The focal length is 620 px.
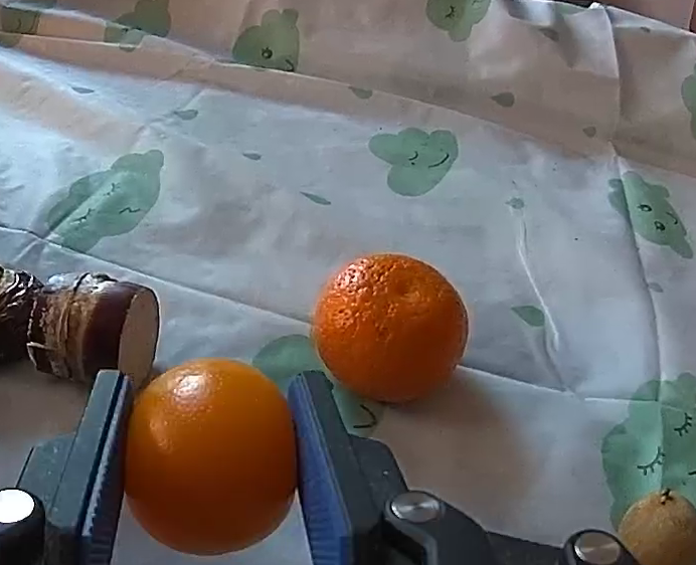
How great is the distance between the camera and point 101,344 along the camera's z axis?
0.524 ft

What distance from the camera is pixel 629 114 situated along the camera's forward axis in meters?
0.327

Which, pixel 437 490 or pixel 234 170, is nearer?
pixel 437 490

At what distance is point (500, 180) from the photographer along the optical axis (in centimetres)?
29.1

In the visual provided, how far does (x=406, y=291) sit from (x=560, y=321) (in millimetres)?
78

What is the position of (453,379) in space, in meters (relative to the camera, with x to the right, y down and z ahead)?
(0.035, 0.031, 0.198)

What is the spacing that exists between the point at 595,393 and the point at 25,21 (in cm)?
42.0

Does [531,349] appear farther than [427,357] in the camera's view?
Yes

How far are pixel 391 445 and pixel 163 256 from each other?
112 mm

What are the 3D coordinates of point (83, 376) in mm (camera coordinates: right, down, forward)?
(-74, 28, 164)

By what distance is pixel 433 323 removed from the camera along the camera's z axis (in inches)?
6.87

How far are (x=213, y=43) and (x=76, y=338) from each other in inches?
10.59

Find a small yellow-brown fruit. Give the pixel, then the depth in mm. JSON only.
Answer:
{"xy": [664, 535], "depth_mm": 138}

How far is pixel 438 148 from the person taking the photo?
307 mm

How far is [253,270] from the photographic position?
0.226 m

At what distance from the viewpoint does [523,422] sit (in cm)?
18.7

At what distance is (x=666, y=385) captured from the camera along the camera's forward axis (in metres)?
0.196

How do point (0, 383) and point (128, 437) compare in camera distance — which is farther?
point (0, 383)
